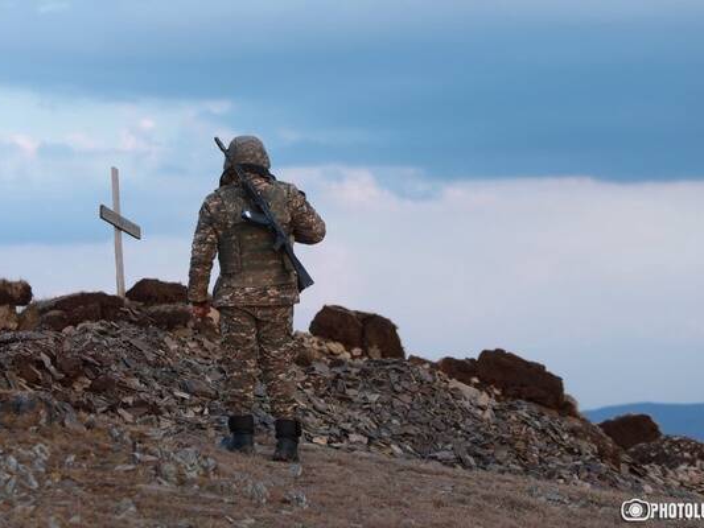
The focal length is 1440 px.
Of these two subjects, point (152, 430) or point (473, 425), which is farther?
point (473, 425)

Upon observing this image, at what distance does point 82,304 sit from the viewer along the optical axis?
23658 mm

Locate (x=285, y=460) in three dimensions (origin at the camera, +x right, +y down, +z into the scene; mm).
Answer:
(-658, 1954, 14332)

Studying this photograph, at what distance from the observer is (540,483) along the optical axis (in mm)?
16969

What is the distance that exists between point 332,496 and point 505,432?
10.5 metres

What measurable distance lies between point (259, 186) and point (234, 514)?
3.79 meters

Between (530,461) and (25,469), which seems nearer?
(25,469)

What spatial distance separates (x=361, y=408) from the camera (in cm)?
2172

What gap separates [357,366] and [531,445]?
3225mm

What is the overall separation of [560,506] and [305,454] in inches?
108

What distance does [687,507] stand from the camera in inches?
623

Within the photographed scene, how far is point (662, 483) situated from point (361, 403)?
566 centimetres

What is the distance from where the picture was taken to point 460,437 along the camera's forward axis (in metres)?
21.9

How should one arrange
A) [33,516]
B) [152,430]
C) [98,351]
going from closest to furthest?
[33,516] → [152,430] → [98,351]

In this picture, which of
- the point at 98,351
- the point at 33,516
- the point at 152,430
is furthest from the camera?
the point at 98,351

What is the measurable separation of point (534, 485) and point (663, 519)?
1889 millimetres

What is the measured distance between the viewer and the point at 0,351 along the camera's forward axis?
756 inches

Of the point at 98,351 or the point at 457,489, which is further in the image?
the point at 98,351

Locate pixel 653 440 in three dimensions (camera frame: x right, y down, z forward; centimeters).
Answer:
(580, 340, 2776)

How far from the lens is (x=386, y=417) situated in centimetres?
2154

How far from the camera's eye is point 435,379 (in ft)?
79.4

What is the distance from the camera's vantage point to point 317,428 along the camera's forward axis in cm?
1962

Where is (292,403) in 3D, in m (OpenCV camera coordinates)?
(-0.60, 1.40, 14.40)
